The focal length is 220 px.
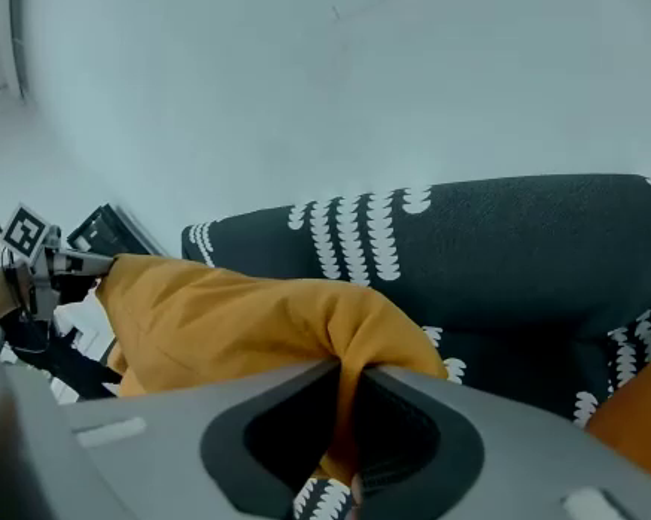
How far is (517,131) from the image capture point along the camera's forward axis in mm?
219

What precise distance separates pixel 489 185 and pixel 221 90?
1.732 feet

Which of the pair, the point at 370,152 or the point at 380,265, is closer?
the point at 370,152

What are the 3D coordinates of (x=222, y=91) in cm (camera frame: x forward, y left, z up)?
(38.2, 21.8, 33.9)

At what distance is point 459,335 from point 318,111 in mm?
508

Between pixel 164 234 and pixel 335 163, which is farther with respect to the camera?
pixel 164 234

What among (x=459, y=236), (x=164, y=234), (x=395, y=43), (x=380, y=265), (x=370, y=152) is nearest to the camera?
(x=395, y=43)

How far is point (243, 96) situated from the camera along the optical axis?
1.226 feet

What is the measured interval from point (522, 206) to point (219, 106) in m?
0.59

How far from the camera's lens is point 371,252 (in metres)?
0.41

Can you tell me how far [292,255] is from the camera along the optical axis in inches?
21.31

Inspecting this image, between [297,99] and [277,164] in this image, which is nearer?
[297,99]

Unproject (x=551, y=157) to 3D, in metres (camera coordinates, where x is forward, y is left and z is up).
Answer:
(0.212, -0.320, 0.147)

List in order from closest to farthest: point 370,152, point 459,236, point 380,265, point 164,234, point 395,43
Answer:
point 395,43, point 459,236, point 370,152, point 380,265, point 164,234

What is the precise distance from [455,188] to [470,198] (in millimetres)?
30

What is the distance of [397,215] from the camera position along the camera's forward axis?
0.35 m

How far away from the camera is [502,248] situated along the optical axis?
0.907 feet

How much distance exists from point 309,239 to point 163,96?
545 millimetres

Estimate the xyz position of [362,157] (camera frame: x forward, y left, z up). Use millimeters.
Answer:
(371, -63, 181)

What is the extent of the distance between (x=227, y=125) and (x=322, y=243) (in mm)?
341

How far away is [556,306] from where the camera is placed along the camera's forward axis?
0.858 ft

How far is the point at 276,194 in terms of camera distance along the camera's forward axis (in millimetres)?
542

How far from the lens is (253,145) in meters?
0.46
